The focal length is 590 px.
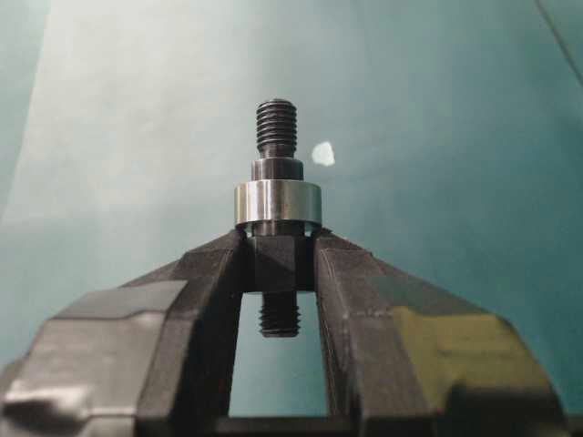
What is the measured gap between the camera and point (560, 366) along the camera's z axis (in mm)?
242

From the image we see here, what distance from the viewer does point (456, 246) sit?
0.922ft

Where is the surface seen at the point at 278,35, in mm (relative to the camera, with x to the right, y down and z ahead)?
(-6, -126, 391)

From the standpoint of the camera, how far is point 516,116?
0.318 metres

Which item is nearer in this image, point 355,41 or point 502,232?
point 502,232

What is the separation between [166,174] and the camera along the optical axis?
33.9 cm

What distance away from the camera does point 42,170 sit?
358mm

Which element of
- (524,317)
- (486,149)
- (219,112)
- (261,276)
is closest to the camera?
(261,276)

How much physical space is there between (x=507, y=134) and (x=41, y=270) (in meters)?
0.258

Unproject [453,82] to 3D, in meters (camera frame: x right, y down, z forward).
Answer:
(0.095, -0.083, 0.340)

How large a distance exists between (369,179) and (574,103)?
117mm

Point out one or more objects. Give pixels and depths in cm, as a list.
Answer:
- silvery washer [277, 202]: 15.8 cm
- dark shaft [276, 127]: 16.5 cm

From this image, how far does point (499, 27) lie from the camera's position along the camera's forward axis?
14.07 inches

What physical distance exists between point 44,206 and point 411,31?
24.6 cm

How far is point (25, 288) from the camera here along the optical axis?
31.2 cm

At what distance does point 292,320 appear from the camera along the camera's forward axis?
15.9 cm

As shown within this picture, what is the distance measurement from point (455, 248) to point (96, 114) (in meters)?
0.239

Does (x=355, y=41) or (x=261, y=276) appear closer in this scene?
(x=261, y=276)
